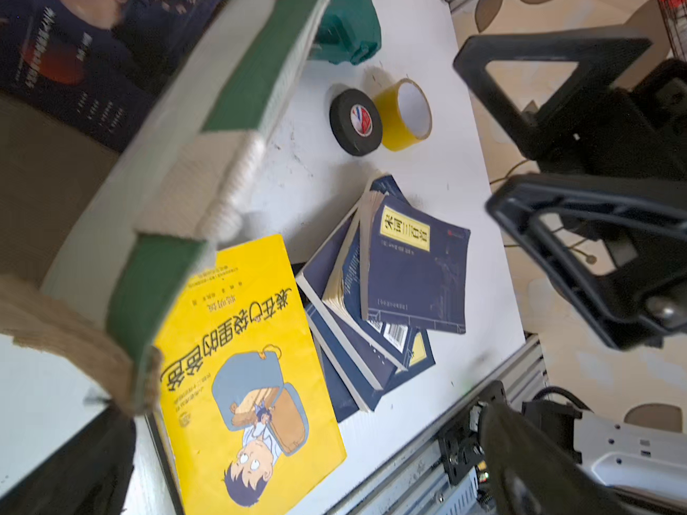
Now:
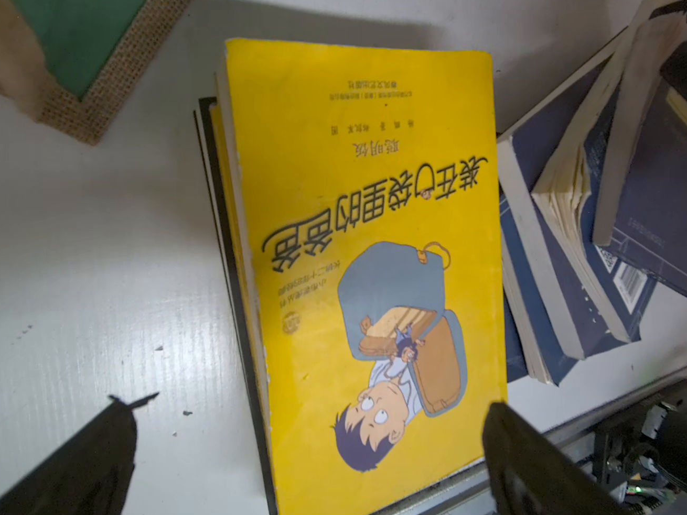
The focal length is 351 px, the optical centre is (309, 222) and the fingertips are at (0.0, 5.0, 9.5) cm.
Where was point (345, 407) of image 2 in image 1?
[229, 464]
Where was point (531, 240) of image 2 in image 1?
[332, 325]
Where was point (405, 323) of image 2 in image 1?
[259, 399]
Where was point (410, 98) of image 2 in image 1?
[237, 271]
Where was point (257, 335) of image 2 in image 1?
[164, 432]
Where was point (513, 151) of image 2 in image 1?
[305, 280]
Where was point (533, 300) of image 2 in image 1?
[344, 360]
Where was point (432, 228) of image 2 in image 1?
[266, 337]
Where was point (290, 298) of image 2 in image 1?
[182, 404]
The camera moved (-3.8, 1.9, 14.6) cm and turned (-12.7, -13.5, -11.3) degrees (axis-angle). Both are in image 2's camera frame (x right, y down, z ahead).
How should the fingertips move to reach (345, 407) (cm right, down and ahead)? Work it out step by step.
Match in image 1: (229, 464)
Lens distortion: small
With the camera's turn undone = (229, 464) rotated by (12.7, 13.5, 11.3) degrees = (285, 348)
Shift in x = 285 - 345 = -60 px
Pixels from centre = 285 - 309 = -24 px
Depth = (focal length × move right - pixels from centre × move ahead) / shift = (351 × (-3.8) - (-24) × 14.6) / (-60) = (-1333.8 - (-350.4)) / (-60) = -983.4 / (-60) = 16.4 cm
Right of the camera ≈ 1.7 cm
Down from the camera ≈ 8.1 cm
Offset = (right, down, depth) - fingertips = (1.7, 8.1, 16.4) - (0.0, 5.0, 9.5) = (1.7, 3.1, 6.9) cm
Is that point where the fingertips would close? no
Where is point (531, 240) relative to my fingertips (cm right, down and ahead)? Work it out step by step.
Match in image 1: (332, 325)
Lens distortion: small
With the camera's turn undone = (332, 325) rotated by (12.7, 13.5, 11.3) degrees = (402, 257)
Shift in x = 402 - 531 = -129 px
Pixels from centre = 402 - 309 = 93 px
Depth = (focal length × move right - pixels from centre × move ahead) / shift = (351 × (-3.8) - 93 × 14.6) / (-129) = (-1333.8 - 1357.8) / (-129) = -2691.6 / (-129) = 20.9 cm
Right of the camera = (x - centre x) × depth / focal length = (531 - 309) × 20.9 / 351 = 13.2 cm
Down from the camera = (y - centre y) × depth / focal length = (240 - 222) × 20.9 / 351 = 1.1 cm
Offset = (right, down, depth) - fingertips = (13.2, 1.1, 20.9) - (0.0, 5.0, 9.5) = (13.2, -3.9, 11.4) cm
Is that point where the fingertips would close? no
